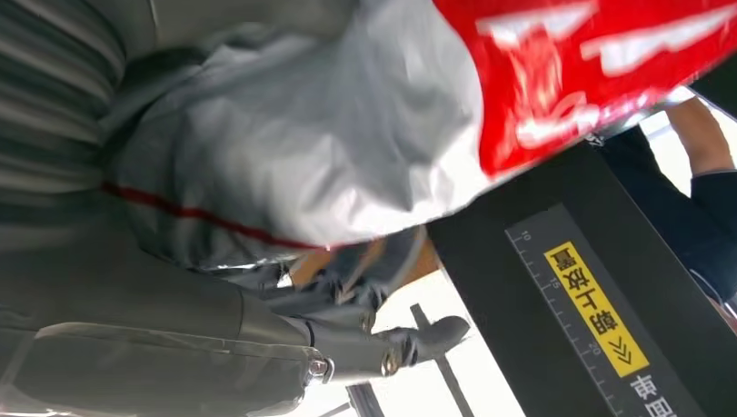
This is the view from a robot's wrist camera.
Give the depth of the point at (x=573, y=243) relative to the camera. Report lengths in mm.
Answer:
That's 291 mm.
Need depth of the point at (x=589, y=301) from the camera. Report lengths in mm.
Answer:
277 mm or so.
The point at (x=639, y=331) is how far from the camera in mm?
Answer:
Close to 265 mm.
